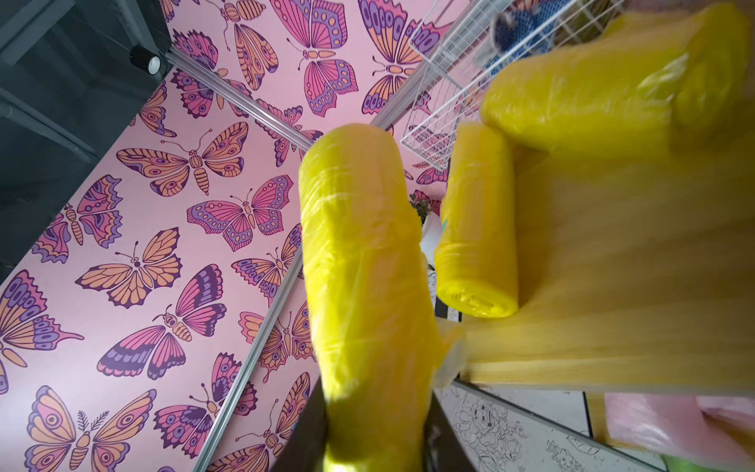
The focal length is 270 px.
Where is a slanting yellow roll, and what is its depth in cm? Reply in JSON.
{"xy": [476, 253], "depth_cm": 16.5}
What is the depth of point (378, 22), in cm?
45.2
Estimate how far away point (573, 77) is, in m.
0.15
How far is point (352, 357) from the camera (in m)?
0.07
